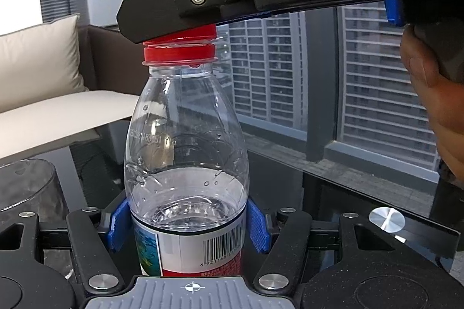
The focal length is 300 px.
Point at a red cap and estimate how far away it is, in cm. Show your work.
Position in the image: (187, 47)
Endpoints: (144, 55), (212, 42)
Size in pixels = sqrt((212 - 144)**2 + (55 - 42)**2) = 69 px
True size ~ 3.0 cm
Depth = focal length * true size / size in pixels = 300 * 3.0 / 69 = 13.0 cm
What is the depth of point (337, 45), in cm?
106.1
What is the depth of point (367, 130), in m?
1.092
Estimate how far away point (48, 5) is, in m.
1.661
